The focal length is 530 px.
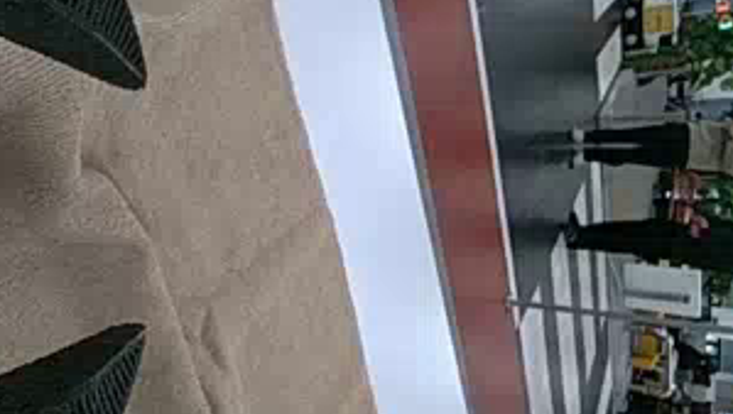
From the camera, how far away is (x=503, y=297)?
3.482 metres

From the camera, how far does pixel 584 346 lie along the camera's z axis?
18.468 feet

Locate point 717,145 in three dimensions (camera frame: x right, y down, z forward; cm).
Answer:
(278.5, -48.7, 428.5)

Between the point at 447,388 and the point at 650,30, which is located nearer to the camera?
the point at 447,388

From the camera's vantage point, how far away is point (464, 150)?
285.6cm

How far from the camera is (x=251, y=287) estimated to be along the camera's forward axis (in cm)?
36.9

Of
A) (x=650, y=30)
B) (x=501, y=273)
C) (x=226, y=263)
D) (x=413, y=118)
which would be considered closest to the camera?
(x=226, y=263)

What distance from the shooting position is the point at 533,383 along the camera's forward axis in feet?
13.419

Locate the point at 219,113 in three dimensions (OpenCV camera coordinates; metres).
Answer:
(-0.096, -0.061, 0.342)

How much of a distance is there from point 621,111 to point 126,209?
25.674 ft

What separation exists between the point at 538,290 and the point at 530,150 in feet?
3.573

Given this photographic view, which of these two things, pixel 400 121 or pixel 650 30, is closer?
pixel 400 121

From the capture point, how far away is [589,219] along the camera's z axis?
5.833m

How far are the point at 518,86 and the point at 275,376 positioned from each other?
3581mm

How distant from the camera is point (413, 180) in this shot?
0.594 metres

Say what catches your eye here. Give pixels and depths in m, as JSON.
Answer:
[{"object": "cloth", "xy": [234, 182], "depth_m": 0.354}]

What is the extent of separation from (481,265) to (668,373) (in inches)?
247.60

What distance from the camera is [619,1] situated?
7.446 meters
